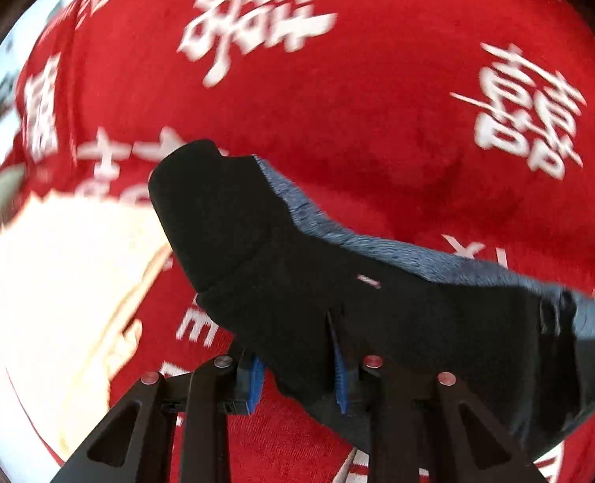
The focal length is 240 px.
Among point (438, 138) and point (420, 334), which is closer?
point (420, 334)

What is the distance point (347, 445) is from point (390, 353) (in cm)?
7.5

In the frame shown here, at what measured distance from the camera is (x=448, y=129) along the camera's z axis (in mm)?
223

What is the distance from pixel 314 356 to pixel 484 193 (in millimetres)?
310

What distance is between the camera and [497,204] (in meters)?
0.25

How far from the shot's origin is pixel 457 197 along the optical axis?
0.887ft

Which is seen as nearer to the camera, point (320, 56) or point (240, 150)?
point (320, 56)

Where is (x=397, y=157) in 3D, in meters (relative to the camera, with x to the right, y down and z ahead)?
(0.123, -0.104, 0.270)

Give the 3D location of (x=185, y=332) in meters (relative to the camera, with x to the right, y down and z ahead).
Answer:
(-0.088, 0.071, 0.168)

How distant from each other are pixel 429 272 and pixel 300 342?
16.0 centimetres

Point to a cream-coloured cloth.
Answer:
[59, 299]

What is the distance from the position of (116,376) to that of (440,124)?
1.352 ft

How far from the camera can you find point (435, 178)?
10.57 inches

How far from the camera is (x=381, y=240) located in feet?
0.77

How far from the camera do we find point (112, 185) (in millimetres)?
305

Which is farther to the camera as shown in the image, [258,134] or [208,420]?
[258,134]

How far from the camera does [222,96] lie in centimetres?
27.6

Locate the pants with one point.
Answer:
[305,299]

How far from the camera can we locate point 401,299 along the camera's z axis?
180 millimetres

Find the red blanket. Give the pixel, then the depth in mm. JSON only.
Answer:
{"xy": [376, 121], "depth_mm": 250}
